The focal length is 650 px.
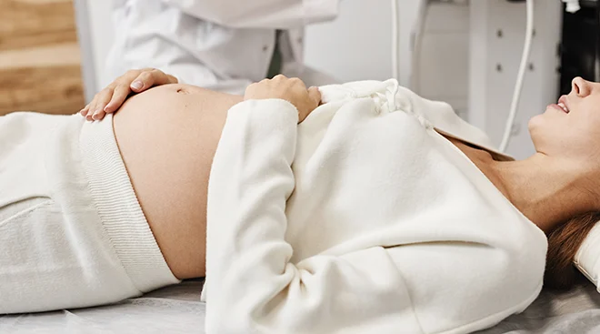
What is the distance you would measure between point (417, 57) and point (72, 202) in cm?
128

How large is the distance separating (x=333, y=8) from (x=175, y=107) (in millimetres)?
690

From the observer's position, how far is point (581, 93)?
34.4 inches

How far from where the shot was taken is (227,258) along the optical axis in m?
0.66

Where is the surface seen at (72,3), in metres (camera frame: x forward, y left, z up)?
(2.15, 0.75, 0.54)

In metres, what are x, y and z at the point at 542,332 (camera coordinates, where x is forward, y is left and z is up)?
(0.74, -0.28, -0.19)

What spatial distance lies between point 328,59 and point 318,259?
153cm

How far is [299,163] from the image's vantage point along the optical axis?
0.77 meters

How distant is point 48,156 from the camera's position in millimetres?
786

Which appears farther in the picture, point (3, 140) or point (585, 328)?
point (3, 140)

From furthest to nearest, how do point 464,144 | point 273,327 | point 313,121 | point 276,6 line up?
point 276,6
point 464,144
point 313,121
point 273,327

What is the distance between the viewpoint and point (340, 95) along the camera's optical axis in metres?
0.85

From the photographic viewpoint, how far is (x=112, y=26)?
2.21 meters

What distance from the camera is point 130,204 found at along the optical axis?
760mm

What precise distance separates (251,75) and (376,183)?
2.76 ft

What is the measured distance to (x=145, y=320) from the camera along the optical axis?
762mm

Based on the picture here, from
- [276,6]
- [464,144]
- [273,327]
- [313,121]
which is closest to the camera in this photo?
[273,327]

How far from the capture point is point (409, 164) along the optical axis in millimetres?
753

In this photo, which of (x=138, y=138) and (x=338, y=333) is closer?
(x=338, y=333)

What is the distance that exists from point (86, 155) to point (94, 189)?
6 centimetres

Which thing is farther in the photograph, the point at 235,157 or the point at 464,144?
the point at 464,144

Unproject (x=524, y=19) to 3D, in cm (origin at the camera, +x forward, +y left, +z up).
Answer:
(155, -54, 35)

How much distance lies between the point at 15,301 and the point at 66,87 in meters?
1.57
